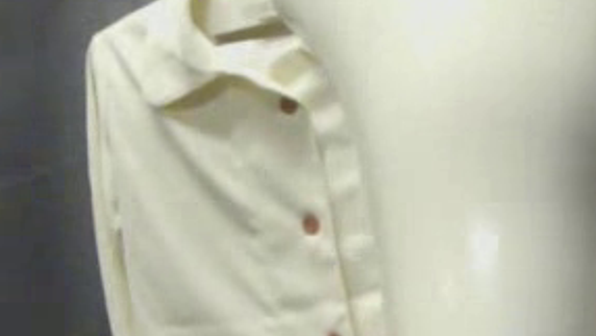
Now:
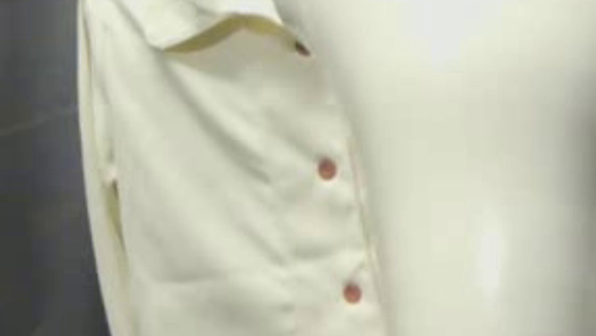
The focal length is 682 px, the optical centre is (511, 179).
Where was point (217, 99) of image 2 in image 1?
[209, 155]
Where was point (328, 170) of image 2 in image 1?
[311, 225]
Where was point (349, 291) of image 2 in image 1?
out of view
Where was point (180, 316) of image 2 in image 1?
out of view
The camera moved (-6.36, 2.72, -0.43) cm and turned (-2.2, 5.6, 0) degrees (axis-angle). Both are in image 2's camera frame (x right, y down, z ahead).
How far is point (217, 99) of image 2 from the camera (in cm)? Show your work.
Match in image 1: (209, 155)
Lens distortion: too large to triangulate
Estimated depth ≈ 47.5 cm
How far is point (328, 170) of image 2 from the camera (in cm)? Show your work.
Match in image 1: (311, 225)
Lens distortion: too large to triangulate
Estimated depth ≈ 48.4 cm
